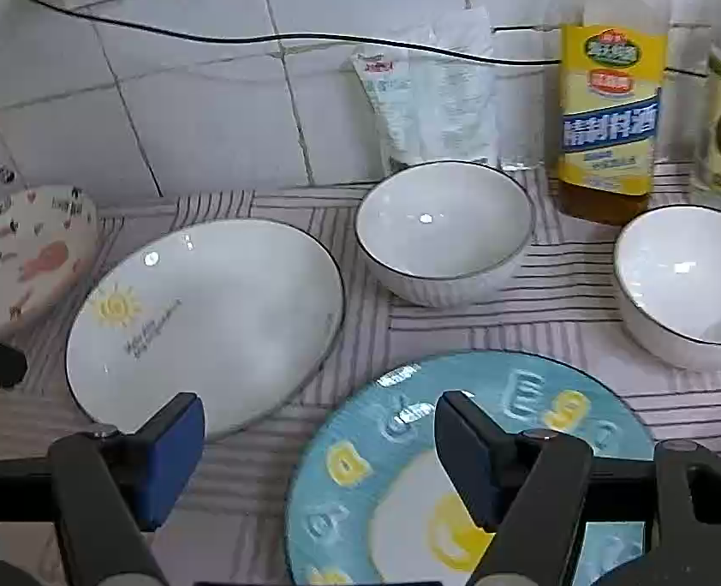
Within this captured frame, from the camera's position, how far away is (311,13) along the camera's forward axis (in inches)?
17.79

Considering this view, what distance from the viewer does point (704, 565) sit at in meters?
0.058

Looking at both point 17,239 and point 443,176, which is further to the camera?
point 17,239

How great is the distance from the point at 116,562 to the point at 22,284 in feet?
1.808

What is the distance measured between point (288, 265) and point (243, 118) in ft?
0.518

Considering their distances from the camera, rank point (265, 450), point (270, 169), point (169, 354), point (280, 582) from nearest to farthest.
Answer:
1. point (280, 582)
2. point (265, 450)
3. point (169, 354)
4. point (270, 169)

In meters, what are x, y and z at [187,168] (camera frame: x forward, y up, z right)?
(0.570, 0.117, -0.163)

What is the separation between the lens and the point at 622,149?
1.374ft

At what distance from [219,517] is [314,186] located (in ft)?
1.045

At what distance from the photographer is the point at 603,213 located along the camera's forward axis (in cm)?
46.6

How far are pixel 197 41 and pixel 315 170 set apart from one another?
159 millimetres

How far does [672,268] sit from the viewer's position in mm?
393

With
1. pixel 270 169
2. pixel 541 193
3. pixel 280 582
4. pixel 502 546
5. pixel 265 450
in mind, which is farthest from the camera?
pixel 270 169

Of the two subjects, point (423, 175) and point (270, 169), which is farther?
point (270, 169)

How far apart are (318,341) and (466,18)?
0.253 metres

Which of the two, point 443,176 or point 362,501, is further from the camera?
point 443,176

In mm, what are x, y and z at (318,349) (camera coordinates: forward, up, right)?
(400, -36, -26)

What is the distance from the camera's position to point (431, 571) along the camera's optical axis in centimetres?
30.6

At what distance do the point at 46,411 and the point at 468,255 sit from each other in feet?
1.105

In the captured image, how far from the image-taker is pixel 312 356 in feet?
1.312

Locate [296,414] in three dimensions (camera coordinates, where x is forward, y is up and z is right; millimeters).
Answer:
(395, -77, -40)

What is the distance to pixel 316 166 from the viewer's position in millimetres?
558

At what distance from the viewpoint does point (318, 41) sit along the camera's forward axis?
1.540ft
